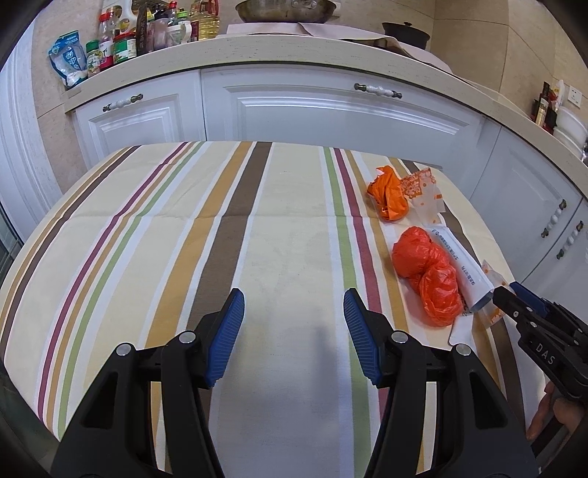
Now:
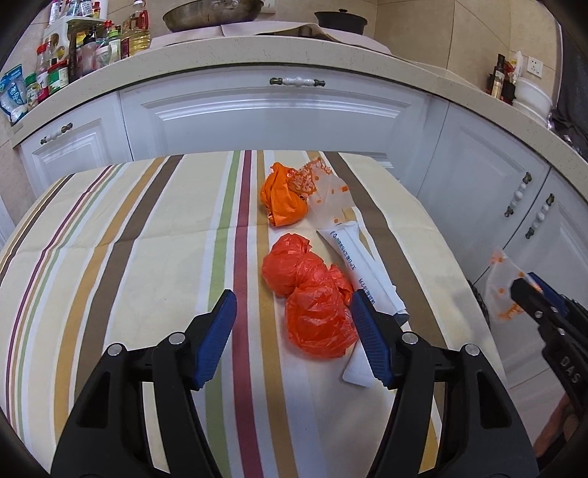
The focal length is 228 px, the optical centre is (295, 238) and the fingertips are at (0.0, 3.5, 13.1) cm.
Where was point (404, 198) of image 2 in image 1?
[470, 210]
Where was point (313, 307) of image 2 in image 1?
[445, 281]
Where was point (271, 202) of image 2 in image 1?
[385, 199]
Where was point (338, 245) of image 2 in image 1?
[440, 241]
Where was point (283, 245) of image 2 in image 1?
[414, 234]
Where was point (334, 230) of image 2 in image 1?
[435, 229]
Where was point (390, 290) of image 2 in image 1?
[485, 277]
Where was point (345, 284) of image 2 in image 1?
[454, 269]
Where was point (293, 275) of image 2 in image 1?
[427, 258]
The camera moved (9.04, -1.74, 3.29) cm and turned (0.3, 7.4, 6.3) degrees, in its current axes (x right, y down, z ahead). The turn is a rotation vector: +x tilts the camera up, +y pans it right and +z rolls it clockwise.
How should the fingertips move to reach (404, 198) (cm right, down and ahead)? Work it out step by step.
Match in image 1: (470, 210)
Lens distortion: too large to triangulate
Depth: about 30.3 cm
Right of the camera: about 15.9 cm
Down from the camera: about -5.9 cm
Offset = (right, down, depth) - fingertips = (15.9, -5.9, 30.3) - (0.0, 3.5, 13.1) = (15.9, -9.4, 17.2) cm
Would closing now pinch that exact spot? no
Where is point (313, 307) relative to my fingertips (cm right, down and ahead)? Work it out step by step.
Match in image 1: (445, 281)
Lens distortion: too large to triangulate
Depth: about 12.9 cm
Right of the camera: about 1.1 cm
Down from the camera: about 4.1 cm
Offset = (right, down, depth) - fingertips = (1.1, 4.1, 12.9) - (0.0, 3.5, 13.1) = (1.1, 0.6, -0.2) cm
Would closing now pinch that exact spot? yes
